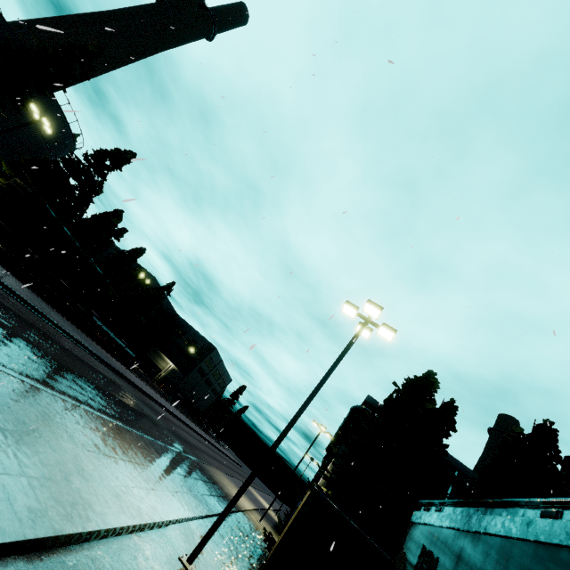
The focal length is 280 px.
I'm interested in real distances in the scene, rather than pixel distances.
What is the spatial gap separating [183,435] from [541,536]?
3772 cm

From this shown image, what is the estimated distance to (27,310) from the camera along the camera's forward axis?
1758 centimetres

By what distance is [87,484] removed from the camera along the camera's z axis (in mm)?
6539

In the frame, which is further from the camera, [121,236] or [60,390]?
[121,236]

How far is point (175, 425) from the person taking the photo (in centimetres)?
3338

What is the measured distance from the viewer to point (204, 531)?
11.3m

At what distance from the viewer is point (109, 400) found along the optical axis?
1636 cm

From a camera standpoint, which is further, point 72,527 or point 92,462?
point 92,462

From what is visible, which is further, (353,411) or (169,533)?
(353,411)

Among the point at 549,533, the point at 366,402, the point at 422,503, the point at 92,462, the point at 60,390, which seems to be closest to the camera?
the point at 549,533

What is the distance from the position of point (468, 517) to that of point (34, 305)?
24.4 m

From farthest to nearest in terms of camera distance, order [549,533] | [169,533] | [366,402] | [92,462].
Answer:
[366,402]
[169,533]
[92,462]
[549,533]

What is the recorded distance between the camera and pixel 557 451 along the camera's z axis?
554 inches

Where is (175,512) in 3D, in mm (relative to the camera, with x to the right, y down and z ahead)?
(-3744, 7810, 9781)

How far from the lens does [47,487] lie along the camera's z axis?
5.31 metres

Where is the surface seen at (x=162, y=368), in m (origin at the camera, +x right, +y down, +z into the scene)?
(-26.45, 17.99, 61.56)

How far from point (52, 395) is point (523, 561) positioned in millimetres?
11740

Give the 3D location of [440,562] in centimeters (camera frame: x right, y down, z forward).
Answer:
(104, 186, 191)

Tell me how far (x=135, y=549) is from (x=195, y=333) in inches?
2848

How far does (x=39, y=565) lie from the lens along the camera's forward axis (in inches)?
165

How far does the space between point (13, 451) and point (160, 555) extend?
177 inches

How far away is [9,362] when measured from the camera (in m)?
9.19

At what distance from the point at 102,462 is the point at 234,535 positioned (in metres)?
10.5
